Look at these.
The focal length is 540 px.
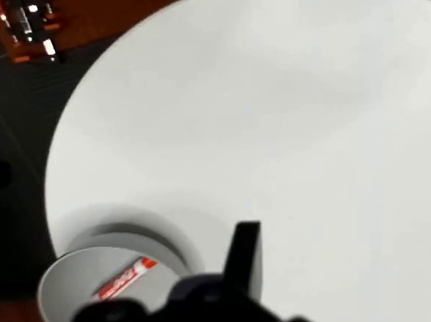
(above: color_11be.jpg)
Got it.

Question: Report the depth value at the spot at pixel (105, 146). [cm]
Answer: 59.4

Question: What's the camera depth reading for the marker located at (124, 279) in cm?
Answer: 64.8

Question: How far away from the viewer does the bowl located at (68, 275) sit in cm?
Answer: 66.1

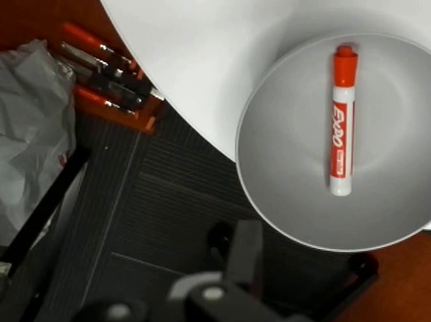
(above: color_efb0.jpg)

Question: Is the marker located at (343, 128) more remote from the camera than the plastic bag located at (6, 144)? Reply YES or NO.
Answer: NO

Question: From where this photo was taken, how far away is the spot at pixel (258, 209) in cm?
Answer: 39.2

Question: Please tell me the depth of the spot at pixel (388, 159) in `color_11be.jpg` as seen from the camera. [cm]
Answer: 58.2

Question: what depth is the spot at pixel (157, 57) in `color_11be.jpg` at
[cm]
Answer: 54.3

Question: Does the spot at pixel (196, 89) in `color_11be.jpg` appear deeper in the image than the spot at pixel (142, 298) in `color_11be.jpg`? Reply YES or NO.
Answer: NO

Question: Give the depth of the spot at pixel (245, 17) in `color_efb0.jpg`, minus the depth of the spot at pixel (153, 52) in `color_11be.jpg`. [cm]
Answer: -14.3

